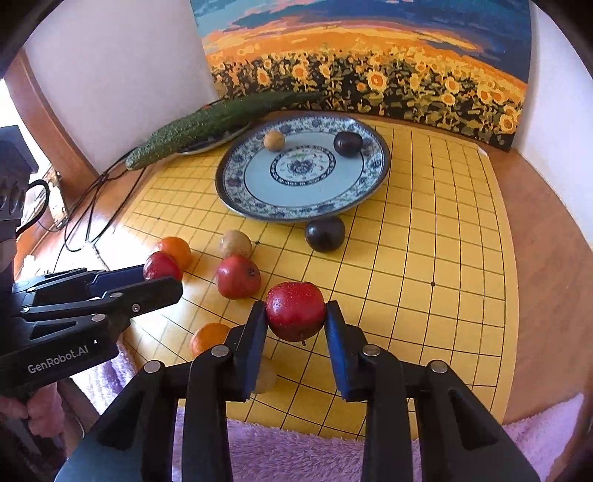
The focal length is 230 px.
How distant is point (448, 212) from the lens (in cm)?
17.0

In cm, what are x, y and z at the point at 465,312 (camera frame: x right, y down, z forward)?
(12.0, 4.6, 12.6)

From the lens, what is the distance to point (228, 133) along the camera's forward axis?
26.6cm

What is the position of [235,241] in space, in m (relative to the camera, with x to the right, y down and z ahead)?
(-0.046, -0.005, 0.161)

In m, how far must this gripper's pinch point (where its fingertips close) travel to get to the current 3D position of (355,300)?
0.043

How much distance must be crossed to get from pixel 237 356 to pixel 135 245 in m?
0.226

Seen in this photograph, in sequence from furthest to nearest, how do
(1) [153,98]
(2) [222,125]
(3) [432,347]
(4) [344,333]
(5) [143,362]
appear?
(1) [153,98], (2) [222,125], (5) [143,362], (3) [432,347], (4) [344,333]

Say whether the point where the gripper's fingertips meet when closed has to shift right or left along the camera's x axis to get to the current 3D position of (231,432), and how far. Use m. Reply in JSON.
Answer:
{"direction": "left", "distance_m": 0.040}

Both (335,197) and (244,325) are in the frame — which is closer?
(244,325)

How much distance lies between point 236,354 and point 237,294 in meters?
0.072

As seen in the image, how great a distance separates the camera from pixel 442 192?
0.599 ft

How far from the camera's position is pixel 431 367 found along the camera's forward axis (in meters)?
0.064

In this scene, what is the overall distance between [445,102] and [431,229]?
0.667 ft

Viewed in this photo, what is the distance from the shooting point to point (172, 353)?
147mm

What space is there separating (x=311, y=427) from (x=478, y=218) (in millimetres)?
216

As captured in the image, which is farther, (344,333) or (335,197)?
(335,197)

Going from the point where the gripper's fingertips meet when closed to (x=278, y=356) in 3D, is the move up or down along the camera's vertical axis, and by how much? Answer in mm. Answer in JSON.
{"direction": "down", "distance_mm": 34}

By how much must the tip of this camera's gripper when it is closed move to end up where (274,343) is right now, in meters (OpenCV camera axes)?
(-0.018, 0.027, 0.014)

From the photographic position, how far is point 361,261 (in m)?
0.163

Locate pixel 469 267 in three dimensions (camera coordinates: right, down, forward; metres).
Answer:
(0.135, 0.015, 0.142)

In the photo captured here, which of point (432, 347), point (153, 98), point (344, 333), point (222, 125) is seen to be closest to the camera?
point (344, 333)

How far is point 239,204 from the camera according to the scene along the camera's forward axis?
196mm

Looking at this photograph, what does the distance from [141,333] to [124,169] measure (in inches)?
14.95

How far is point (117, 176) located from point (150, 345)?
397 mm

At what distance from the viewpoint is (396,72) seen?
8.15 inches

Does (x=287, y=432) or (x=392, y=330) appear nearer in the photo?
(x=287, y=432)

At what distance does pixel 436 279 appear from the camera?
0.144 metres
